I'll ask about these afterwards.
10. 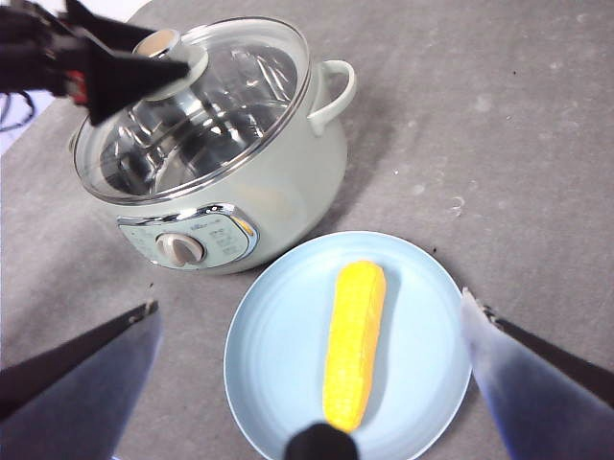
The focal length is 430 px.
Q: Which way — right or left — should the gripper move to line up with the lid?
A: Left.
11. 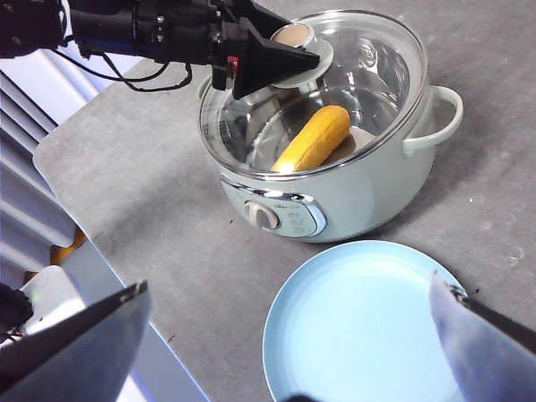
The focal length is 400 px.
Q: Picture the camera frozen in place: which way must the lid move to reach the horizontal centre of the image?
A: Left.
